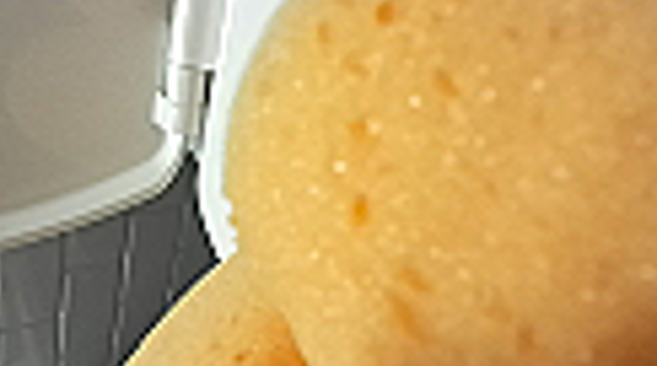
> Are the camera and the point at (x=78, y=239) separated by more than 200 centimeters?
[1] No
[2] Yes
1
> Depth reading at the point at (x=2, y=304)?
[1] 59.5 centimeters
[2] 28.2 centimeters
1
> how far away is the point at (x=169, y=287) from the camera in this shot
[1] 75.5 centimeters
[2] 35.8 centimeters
1
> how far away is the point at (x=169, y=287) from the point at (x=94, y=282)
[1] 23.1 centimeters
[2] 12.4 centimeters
2
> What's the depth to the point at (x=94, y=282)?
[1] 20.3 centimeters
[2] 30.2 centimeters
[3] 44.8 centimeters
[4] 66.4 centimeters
4
